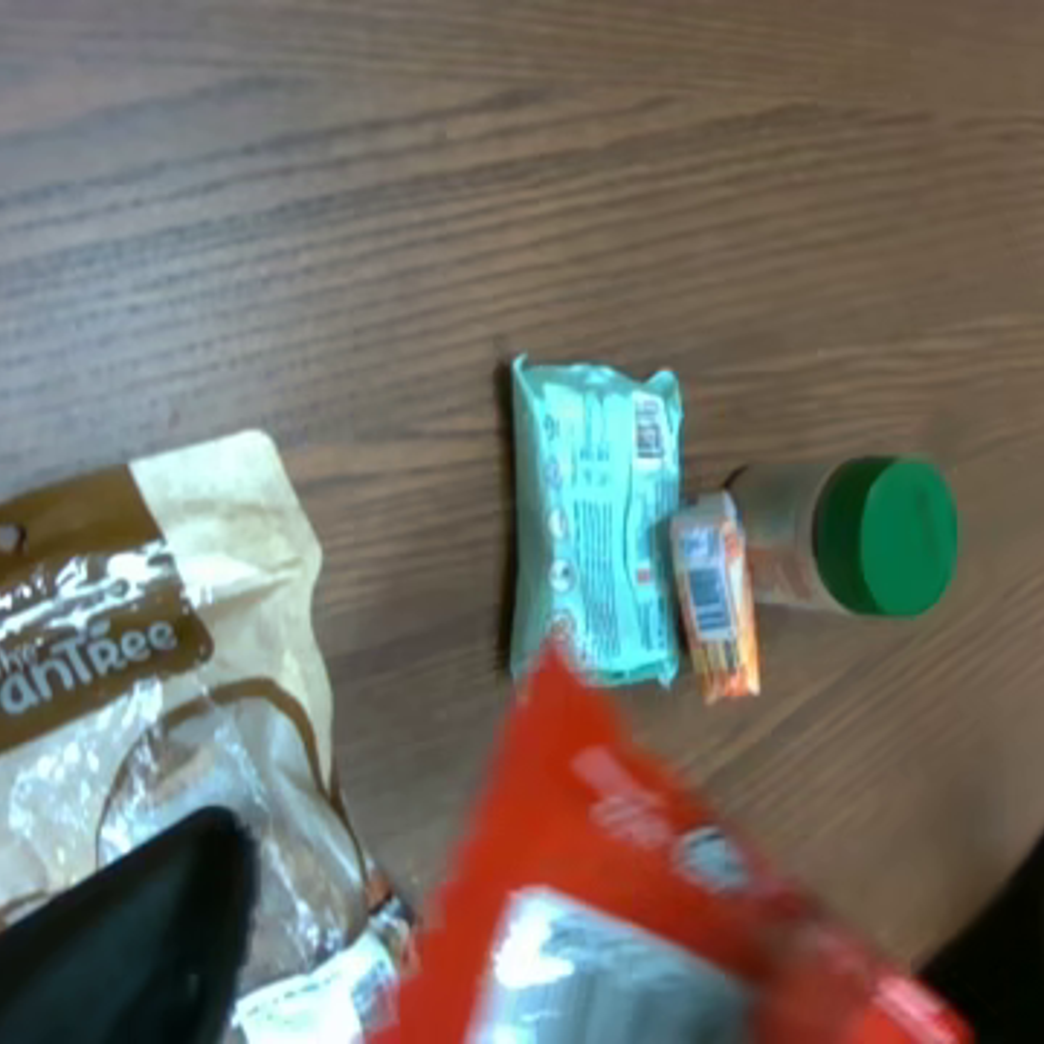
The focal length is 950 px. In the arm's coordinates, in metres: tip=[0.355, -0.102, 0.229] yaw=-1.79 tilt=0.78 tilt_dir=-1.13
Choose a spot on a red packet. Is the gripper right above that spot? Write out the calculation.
Red packet: at (622, 929)
Spot straight below the gripper: (625, 857)
Gap right in the picture ≈ -0.012 m
Gap up in the picture ≈ 0.002 m
Picture right, in the arm's axes = (cos(yaw), sin(yaw)) = (cos(-1.79), sin(-1.79)) = (-0.217, -0.976)
Picture up, in the arm's axes = (-sin(yaw), cos(yaw)) = (0.976, -0.217)
Move = gap right * picture right + gap up * picture up = -0.012 * (-0.217, -0.976) + 0.002 * (0.976, -0.217) = (0.005, 0.011) m
Target = tip + move = (0.355, -0.102) + (0.005, 0.011) = (0.360, -0.091) m
Distance to move = sqrt(0.005^2 + 0.011^2) = 0.012 m
Lined up (within 0.02 m)? 0.012 < 0.02, so yes
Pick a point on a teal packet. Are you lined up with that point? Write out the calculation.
Teal packet: at (595, 419)
Spot straight below the gripper: (625, 857)
Gap right in the picture ≈ 0.156 m, after correcting for the viewing angle (in raw pixels, the point is left of the landing spot)
Gap up in the picture ≈ 0.074 m
Picture right, in the arm's axes = (cos(yaw), sin(yaw)) = (cos(-1.79), sin(-1.79)) = (-0.217, -0.976)
Picture up, in the arm's axes = (-sin(yaw), cos(yaw)) = (0.976, -0.217)
Move = gap right * picture right + gap up * picture up = 0.156 * (-0.217, -0.976) + 0.074 * (0.976, -0.217) = (0.038, -0.168) m
Target = tip + move = (0.355, -0.102) + (0.038, -0.168) = (0.393, -0.270) m
Distance to move = sqrt(0.038^2 + (-0.168)^2) = 0.172 m
Lined up (within 0.02 m)? 0.172 >= 0.02, so no
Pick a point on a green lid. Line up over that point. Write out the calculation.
Green lid: at (885, 526)
Spot straight below the gripper: (625, 857)
Gap right in the picture ≈ 0.249 m
Gap up in the picture ≈ 0.033 m
Picture right, in the arm's axes = (cos(yaw), sin(yaw)) = (cos(-1.79), sin(-1.79)) = (-0.217, -0.976)
Picture up, in the arm's axes = (-sin(yaw), cos(yaw)) = (0.976, -0.217)
Move = gap right * picture right + gap up * picture up = 0.249 * (-0.217, -0.976) + 0.033 * (0.976, -0.217) = (-0.022, -0.250) m
Target = tip + move = (0.355, -0.102) + (-0.022, -0.250) = (0.333, -0.352) m
Distance to move = sqrt((-0.022)^2 + (-0.250)^2) = 0.251 m
Lined up to begin with (within 0.02 m)? 0.251 >= 0.02, so no
